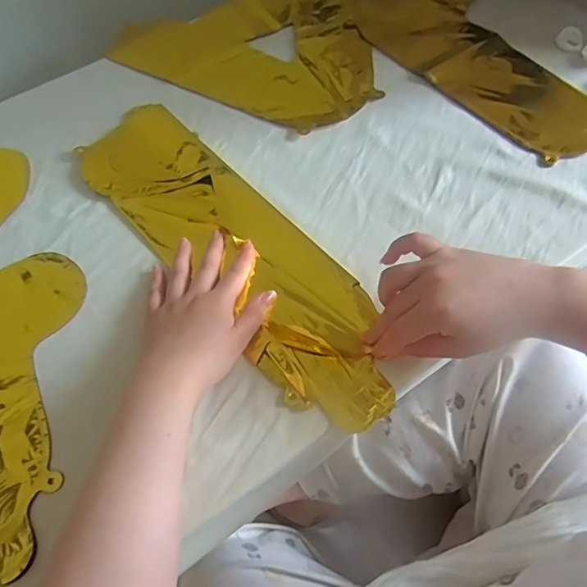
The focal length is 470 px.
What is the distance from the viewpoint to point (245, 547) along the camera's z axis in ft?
1.88

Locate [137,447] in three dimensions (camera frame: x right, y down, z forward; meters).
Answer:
(-0.110, 0.108, 0.332)

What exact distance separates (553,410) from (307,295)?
31.5 cm

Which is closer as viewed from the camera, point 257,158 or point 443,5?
point 257,158

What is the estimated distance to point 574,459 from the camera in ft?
1.68

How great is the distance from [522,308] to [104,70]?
0.58 metres

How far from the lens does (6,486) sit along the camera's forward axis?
0.37 meters

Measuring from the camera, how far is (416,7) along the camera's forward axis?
0.63 m

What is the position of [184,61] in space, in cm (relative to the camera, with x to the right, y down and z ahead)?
(-14.4, -30.6, 62.3)

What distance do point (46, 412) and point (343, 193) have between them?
1.150 feet

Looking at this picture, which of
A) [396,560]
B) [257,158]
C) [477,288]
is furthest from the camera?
[396,560]

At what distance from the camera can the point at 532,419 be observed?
53.0 centimetres

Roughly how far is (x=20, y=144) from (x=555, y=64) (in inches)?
25.64

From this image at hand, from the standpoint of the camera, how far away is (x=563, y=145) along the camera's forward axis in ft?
1.76

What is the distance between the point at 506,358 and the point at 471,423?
86 millimetres

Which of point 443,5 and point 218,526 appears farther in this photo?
point 443,5

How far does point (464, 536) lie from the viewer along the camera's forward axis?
0.65 metres

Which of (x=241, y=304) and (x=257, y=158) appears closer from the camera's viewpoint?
(x=241, y=304)

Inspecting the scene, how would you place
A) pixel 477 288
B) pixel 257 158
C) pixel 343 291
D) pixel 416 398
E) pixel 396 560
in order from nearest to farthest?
1. pixel 477 288
2. pixel 343 291
3. pixel 257 158
4. pixel 416 398
5. pixel 396 560

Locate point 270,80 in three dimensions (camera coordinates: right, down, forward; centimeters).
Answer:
(-2.8, -26.6, 59.0)

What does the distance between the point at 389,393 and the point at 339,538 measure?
54.7cm

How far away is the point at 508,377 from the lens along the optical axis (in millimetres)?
546

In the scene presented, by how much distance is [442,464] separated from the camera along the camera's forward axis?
0.56 metres
